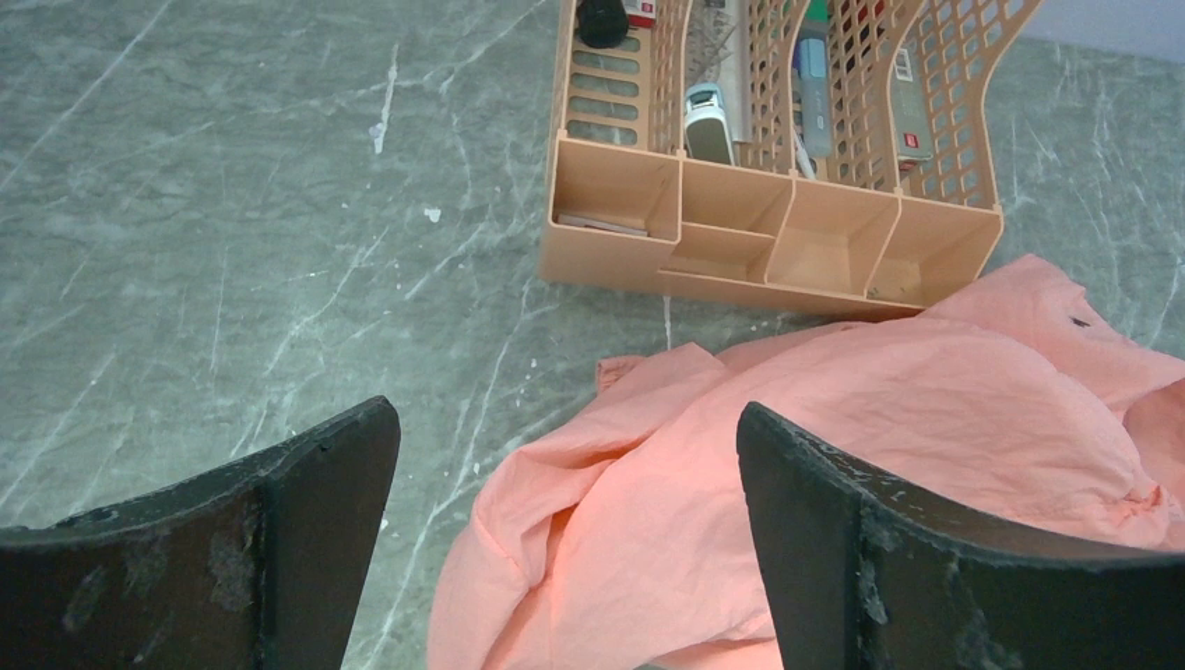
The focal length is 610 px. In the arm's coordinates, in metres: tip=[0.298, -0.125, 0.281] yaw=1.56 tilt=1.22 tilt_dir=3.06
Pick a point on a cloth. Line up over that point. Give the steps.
Cloth: pixel (990, 397)
Where the gripper would land: (514, 480)
Gap right in the picture ≈ 0.273 m
Gap up in the picture ≈ 0.052 m
Picture right, in the arm's axes = (cos(yaw), sin(yaw)) = (cos(1.56), sin(1.56)) = (0.011, 1.000)
Picture up, in the arm's axes = (-sin(yaw), cos(yaw)) = (-1.000, 0.011)
Move = gap right × picture right + gap up × picture up = 0.273 × (0.011, 1.000) + 0.052 × (-1.000, 0.011) = (-0.049, 0.274) m
Target = tip + move = (0.298, -0.125) + (-0.049, 0.274) = (0.249, 0.149) m
Distance to move = √((-0.049)² + 0.274²) = 0.278 m
Already lined up (within 0.02 m)? 0.278 ≥ 0.02, so no
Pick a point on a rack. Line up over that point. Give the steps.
Rack: pixel (865, 243)
Where the gripper would land: (514, 480)
Gap right in the picture ≈ 0.257 m
Gap up in the picture ≈ 0.185 m
Picture right, in the arm's axes = (cos(yaw), sin(yaw)) = (cos(1.56), sin(1.56)) = (0.011, 1.000)
Picture up, in the arm's axes = (-sin(yaw), cos(yaw)) = (-1.000, 0.011)
Move = gap right × picture right + gap up × picture up = 0.257 × (0.011, 1.000) + 0.185 × (-1.000, 0.011) = (-0.182, 0.259) m
Target = tip + move = (0.298, -0.125) + (-0.182, 0.259) = (0.116, 0.134) m
Distance to move = √((-0.182)² + 0.259²) = 0.317 m
Already lined up (within 0.02 m)? 0.317 ≥ 0.02, so no
